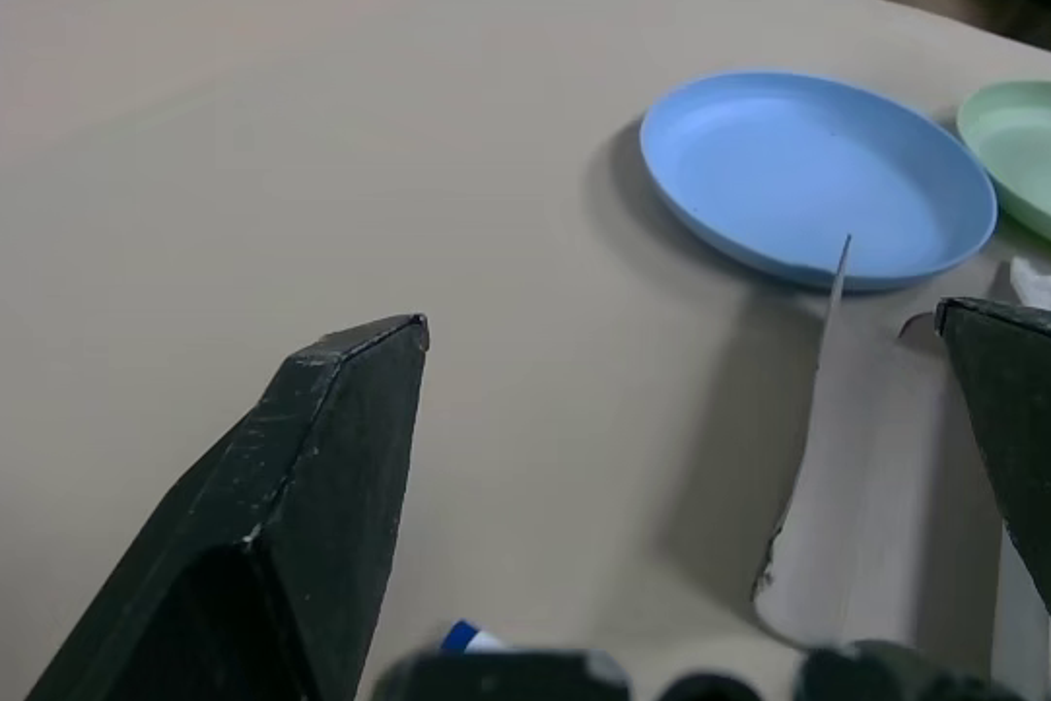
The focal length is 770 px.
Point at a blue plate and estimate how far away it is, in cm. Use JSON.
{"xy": [781, 166], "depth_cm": 42.6}
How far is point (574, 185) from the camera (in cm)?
39.2
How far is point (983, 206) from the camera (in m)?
0.390
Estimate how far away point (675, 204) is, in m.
0.374
